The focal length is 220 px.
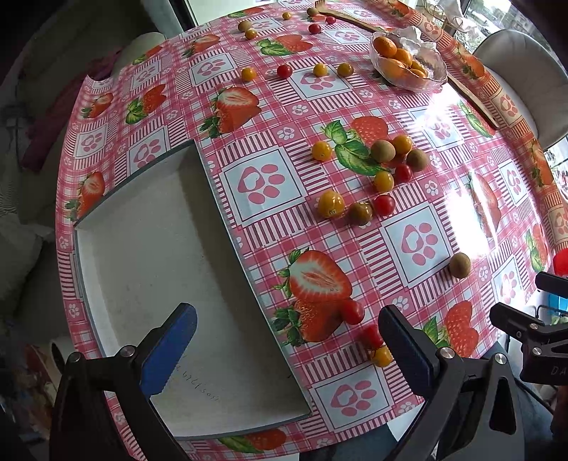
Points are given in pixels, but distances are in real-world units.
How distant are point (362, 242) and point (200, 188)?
176 millimetres

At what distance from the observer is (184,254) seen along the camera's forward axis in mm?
207

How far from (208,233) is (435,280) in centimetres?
24.1

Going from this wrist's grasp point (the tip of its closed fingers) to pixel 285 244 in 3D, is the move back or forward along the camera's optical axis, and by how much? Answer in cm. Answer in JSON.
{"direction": "forward", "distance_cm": 7.6}

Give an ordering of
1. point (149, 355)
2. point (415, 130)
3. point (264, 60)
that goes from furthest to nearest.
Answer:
point (264, 60) → point (415, 130) → point (149, 355)

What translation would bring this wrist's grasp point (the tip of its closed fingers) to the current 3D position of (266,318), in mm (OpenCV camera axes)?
(-15, 25, 34)

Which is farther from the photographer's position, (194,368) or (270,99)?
(270,99)

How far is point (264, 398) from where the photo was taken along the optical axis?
0.180 meters

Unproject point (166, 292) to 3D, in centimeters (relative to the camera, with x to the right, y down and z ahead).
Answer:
(-12.5, 5.3, 20.1)

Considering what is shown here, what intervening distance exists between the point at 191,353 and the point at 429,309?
0.251 metres

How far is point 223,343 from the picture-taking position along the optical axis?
19.1 cm

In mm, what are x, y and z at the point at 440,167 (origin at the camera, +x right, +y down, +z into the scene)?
(187, -91, 208)

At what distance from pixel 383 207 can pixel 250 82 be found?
24.3cm

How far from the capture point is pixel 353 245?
0.202 meters

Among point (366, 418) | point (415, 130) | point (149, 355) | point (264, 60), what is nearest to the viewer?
point (149, 355)

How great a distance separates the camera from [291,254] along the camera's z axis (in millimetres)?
205

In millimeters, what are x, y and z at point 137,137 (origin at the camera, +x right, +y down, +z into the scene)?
(-223, -157, 246)

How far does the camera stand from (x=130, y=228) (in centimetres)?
21.7

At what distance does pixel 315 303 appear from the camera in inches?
7.74

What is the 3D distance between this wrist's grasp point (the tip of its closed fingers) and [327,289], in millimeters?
78

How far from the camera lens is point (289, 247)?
0.675 feet

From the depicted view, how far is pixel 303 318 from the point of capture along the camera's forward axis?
195 millimetres

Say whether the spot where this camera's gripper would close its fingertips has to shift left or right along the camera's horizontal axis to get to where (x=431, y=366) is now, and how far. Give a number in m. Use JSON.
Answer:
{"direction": "right", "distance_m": 0.052}

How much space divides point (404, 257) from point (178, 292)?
0.231m

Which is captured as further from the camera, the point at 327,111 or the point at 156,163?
the point at 327,111

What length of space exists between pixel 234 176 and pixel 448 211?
0.244 metres

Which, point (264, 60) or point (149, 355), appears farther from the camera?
point (264, 60)
